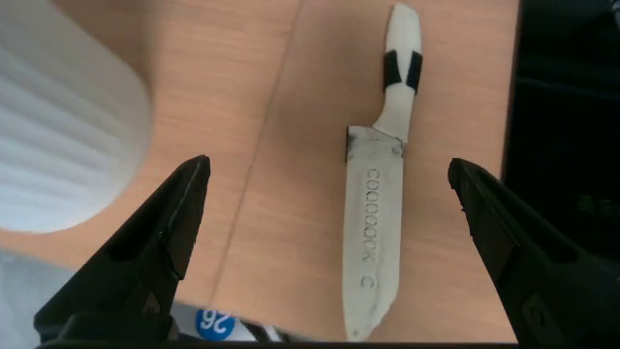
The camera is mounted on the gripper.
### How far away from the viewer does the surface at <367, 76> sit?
Somewhere near 27.4 centimetres.

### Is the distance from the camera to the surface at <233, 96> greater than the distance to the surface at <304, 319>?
yep

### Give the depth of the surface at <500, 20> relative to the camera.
The surface at <500, 20> sits about 27.6 centimetres away.

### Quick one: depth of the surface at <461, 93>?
About 26.3 centimetres.

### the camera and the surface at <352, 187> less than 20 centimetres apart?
nope

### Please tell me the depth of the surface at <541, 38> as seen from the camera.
That's 26.8 centimetres.

